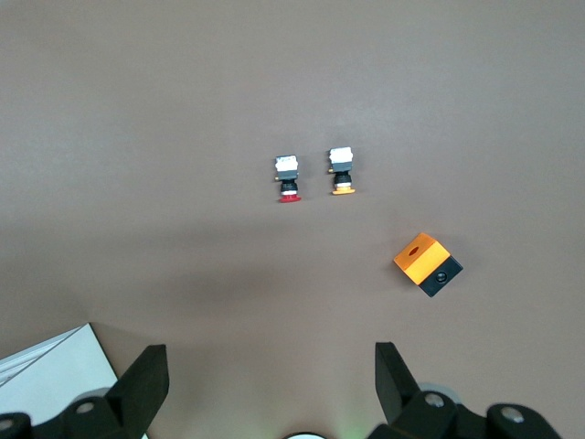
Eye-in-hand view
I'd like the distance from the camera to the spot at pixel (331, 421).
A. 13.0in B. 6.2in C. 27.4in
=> C
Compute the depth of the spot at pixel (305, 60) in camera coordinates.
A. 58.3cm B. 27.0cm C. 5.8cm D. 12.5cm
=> A
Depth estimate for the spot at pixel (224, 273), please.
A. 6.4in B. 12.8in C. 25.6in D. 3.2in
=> C
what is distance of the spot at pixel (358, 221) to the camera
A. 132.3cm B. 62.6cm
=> B
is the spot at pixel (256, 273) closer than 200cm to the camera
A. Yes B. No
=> A
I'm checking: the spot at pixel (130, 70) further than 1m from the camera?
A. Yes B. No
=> B
